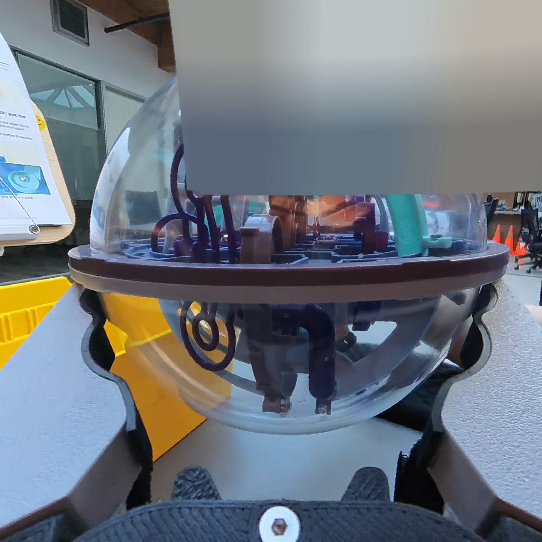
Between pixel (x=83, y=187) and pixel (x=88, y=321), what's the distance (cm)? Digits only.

518.9

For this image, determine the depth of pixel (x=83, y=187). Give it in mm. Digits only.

4614

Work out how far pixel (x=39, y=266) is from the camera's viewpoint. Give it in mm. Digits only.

4463

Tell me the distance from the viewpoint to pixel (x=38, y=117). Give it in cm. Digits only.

55.4

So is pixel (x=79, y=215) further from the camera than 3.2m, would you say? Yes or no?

yes

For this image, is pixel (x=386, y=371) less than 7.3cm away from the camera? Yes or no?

no

